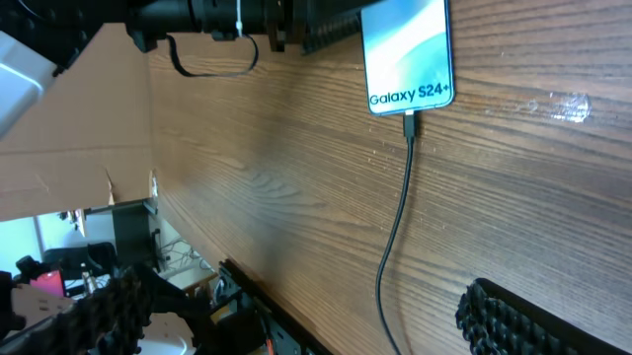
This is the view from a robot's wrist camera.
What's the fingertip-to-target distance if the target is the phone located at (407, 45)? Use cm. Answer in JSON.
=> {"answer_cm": 24.9}
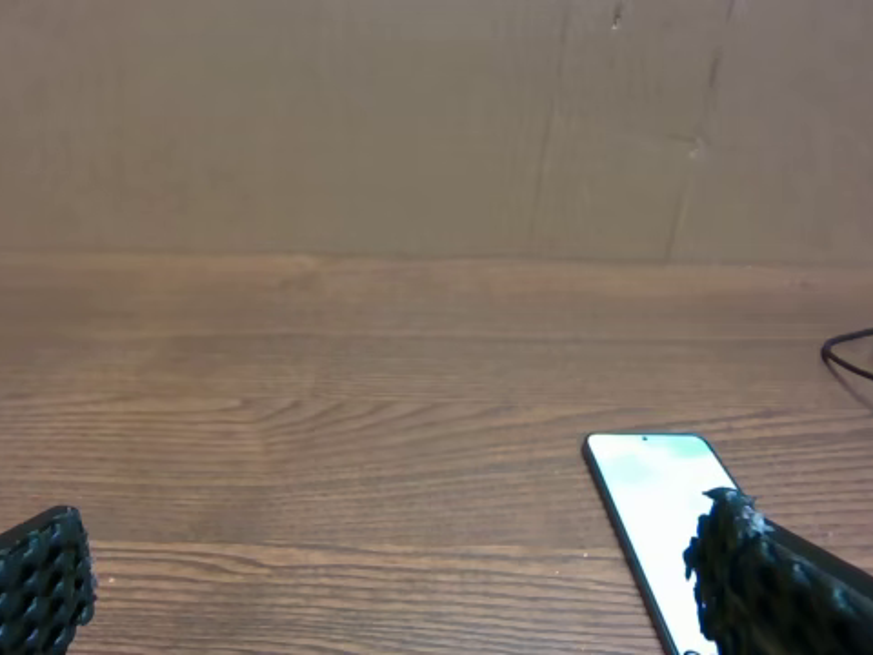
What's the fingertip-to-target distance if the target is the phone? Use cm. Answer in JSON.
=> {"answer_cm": 29.5}
